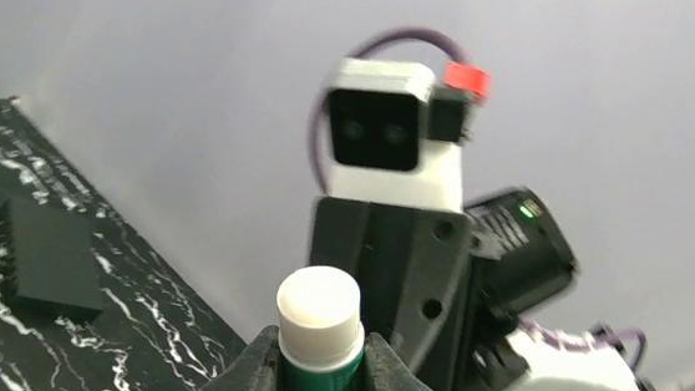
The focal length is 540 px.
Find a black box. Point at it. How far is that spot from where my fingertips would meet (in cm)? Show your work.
Where the fingertips would meet: at (321, 337), depth ≈ 14.9 cm
Black box: at (51, 287), depth ≈ 61.8 cm
Ahead = object depth - fingertip depth = 61.8 - 14.9 = 46.9 cm
Right of the fingertips ≈ -31.9 cm
Down from the fingertips ≈ -0.1 cm
Straight-line distance = sqrt(ahead^2 + right^2 + down^2) = sqrt(46.9^2 + (-31.9)^2 + (-0.1)^2) = 56.7 cm
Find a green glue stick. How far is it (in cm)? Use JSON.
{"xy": [319, 295], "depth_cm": 11.6}
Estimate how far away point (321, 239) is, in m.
0.22
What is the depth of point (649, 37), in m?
0.62
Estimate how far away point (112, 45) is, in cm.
79.7
